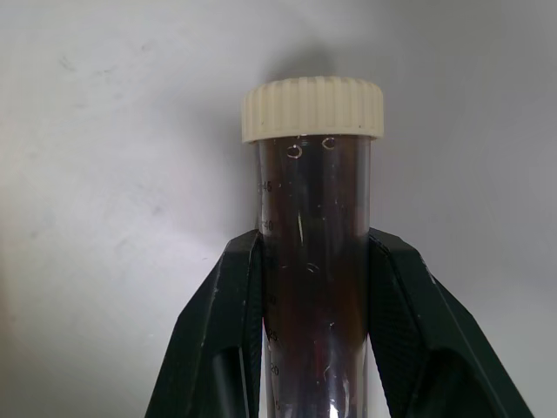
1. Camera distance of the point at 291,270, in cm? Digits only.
7.8
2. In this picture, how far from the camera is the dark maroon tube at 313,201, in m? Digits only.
0.074
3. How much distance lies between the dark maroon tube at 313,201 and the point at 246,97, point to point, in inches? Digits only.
1.1
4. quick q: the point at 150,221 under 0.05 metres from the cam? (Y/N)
N
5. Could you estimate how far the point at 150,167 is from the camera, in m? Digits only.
0.102
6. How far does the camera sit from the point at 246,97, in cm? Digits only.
7.9
